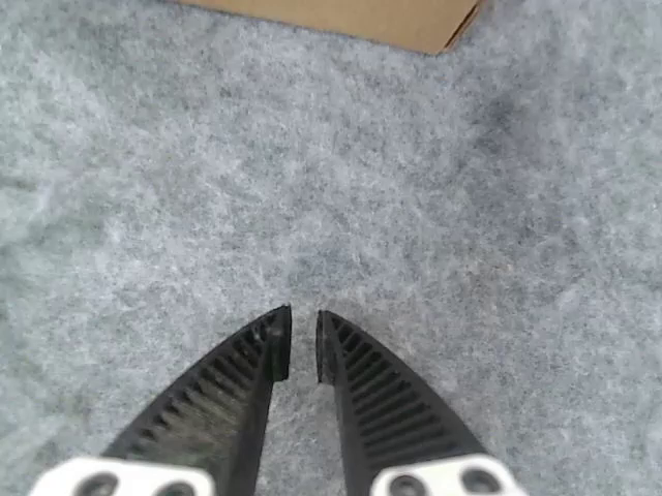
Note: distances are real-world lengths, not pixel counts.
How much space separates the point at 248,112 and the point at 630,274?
13.9 cm

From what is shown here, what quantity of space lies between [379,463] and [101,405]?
0.093m

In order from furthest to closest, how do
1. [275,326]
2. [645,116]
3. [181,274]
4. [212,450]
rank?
[645,116] → [181,274] → [275,326] → [212,450]

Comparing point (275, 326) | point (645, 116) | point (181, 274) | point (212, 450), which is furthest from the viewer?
point (645, 116)

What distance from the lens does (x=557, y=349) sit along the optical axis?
0.505 feet

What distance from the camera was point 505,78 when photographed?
0.529 feet

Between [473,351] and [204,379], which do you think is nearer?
[204,379]

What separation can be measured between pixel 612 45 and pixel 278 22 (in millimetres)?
118

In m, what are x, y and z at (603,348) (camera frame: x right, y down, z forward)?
(0.088, 0.033, 0.156)

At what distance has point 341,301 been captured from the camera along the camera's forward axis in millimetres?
147

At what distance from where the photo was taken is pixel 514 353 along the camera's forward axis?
0.499ft

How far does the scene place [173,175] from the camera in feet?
0.476

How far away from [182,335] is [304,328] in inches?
1.44

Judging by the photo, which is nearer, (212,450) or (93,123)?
(212,450)

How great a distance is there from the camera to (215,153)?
0.148 m

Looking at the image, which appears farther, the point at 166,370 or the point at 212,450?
the point at 166,370

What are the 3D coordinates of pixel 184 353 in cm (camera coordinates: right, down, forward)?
(-4.7, 3.2, 14.0)

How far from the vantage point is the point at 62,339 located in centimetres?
13.6

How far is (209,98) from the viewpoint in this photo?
5.88 inches

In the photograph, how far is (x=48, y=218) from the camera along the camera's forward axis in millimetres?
139

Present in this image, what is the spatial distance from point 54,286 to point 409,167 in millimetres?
115

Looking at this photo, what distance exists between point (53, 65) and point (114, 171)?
0.038m

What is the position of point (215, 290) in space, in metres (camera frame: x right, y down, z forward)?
(-0.038, 0.013, 0.143)
